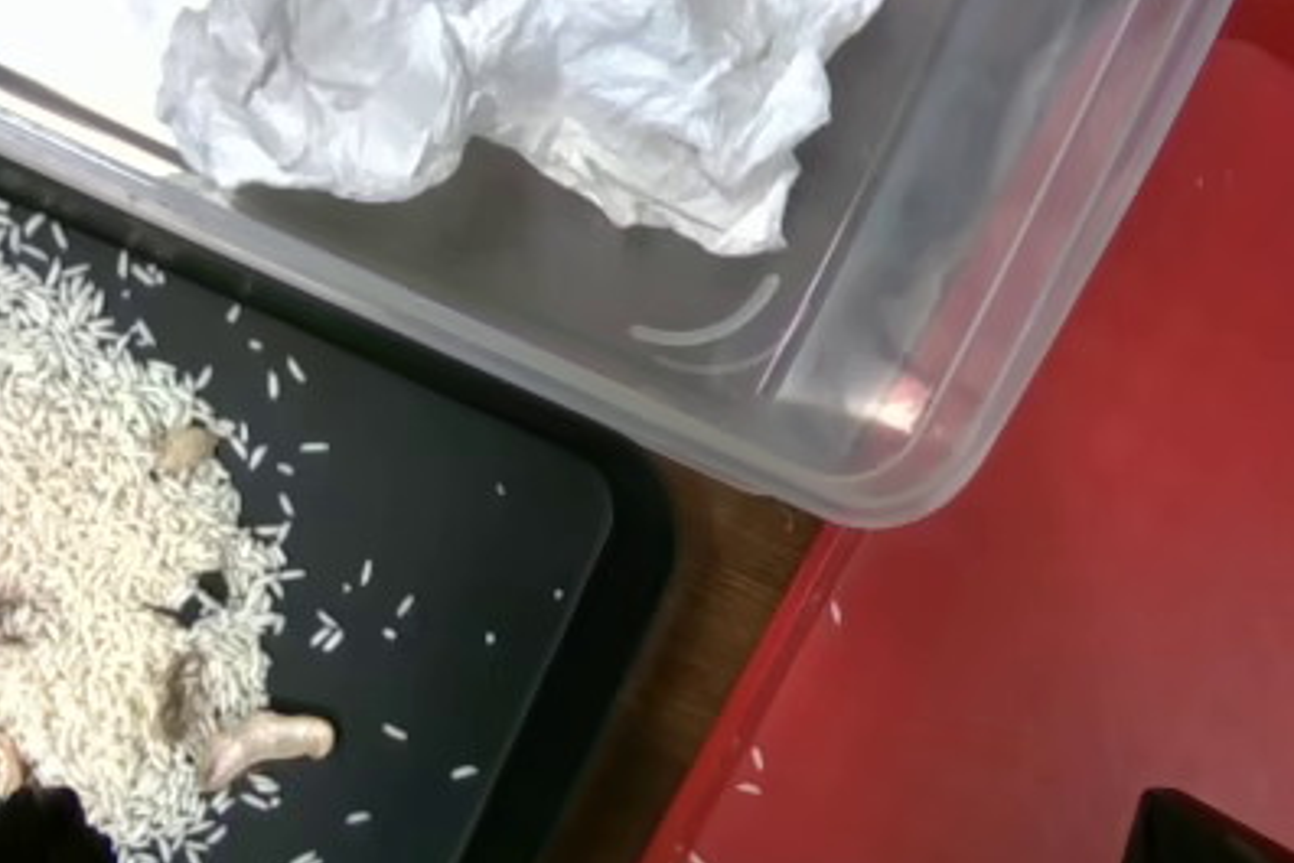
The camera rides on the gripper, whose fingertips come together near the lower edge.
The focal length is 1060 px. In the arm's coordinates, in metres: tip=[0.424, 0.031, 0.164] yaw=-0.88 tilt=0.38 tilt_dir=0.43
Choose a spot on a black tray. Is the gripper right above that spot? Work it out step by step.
Black tray: pixel (454, 535)
Going straight down, the gripper lands at: (544, 545)
Error right in the image ≈ -0.022 m
Error up in the image ≈ 0.003 m
Image right, in the arm's axes = (cos(yaw), sin(yaw)) = (cos(-0.88), sin(-0.88)) = (0.637, -0.771)
Image up, in the arm's axes = (-sin(yaw), cos(yaw)) = (0.771, 0.637)
Move = error right × image right + error up × image up = -0.022 × (0.637, -0.771) + 0.003 × (0.771, 0.637) = (-0.012, 0.019) m
New position = tip + move = (0.424, 0.031) + (-0.012, 0.019) = (0.412, 0.050) m
Length of the move = √((-0.012)² + 0.019²) = 0.022 m
Lined up (within 0.02 m)? 0.022 ≥ 0.02, so no
